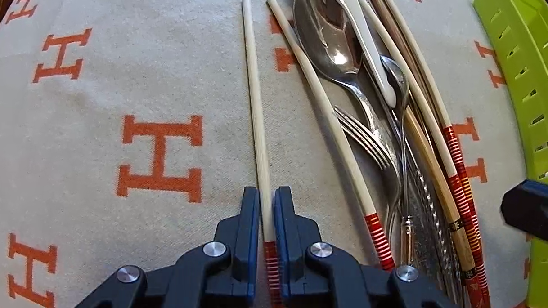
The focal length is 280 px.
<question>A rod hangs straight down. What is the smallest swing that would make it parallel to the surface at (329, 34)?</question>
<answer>70°</answer>
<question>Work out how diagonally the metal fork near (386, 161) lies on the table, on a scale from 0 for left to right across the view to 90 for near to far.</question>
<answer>64°</answer>
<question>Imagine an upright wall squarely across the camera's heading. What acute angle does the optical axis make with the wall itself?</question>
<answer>16°</answer>
